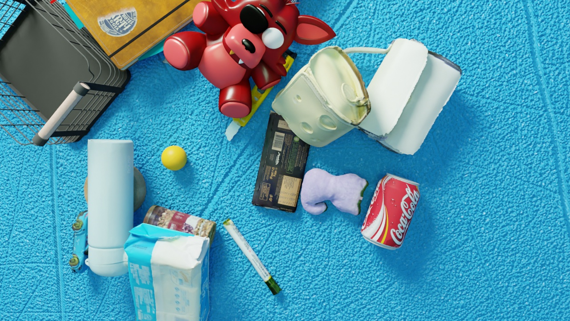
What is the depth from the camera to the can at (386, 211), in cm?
61.9
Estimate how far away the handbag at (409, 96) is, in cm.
60.4
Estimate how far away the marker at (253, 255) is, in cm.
66.8
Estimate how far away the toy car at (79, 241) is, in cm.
67.7
